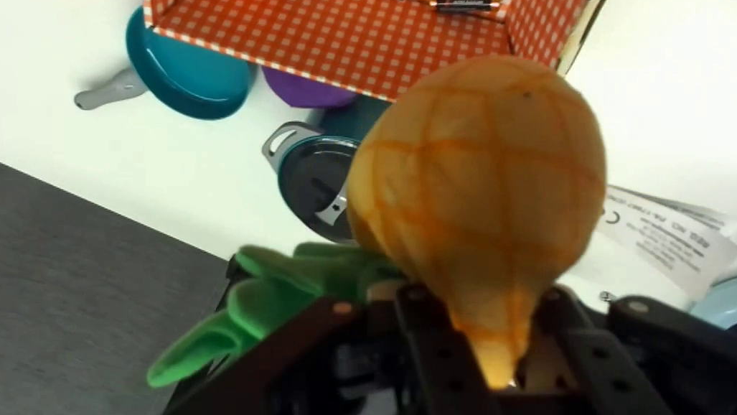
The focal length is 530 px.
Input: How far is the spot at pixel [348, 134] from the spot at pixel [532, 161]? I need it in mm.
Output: Around 288 mm, point to point.
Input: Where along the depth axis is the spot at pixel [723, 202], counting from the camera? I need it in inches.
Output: Somewhere near 17.7 in.
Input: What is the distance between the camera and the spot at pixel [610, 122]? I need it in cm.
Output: 42.6 cm.
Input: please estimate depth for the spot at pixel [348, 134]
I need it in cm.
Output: Depth: 40.6 cm.
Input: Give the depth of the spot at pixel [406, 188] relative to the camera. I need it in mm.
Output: 133 mm from the camera.
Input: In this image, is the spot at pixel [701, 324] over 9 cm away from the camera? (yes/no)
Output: yes
